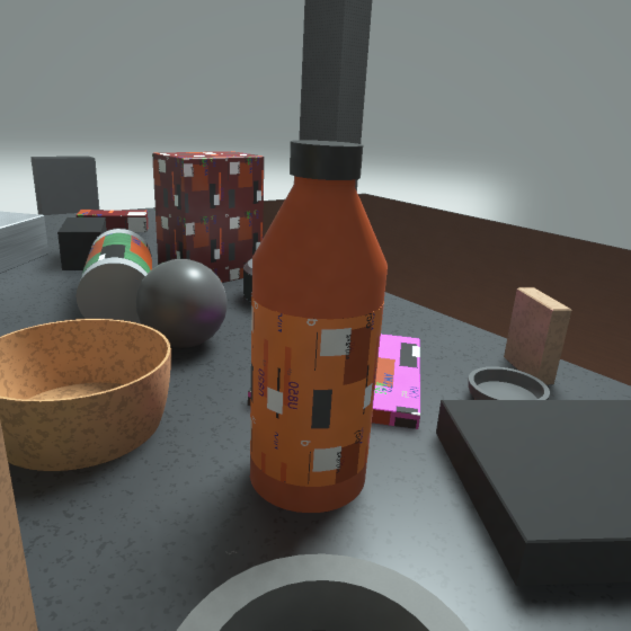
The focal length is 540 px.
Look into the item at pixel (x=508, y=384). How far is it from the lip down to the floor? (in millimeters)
9
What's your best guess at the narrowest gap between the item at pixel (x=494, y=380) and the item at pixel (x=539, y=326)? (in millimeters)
11
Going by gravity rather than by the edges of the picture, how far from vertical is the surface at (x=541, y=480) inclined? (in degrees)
90
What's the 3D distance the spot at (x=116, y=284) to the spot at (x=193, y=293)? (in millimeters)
82
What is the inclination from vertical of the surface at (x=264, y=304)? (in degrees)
1
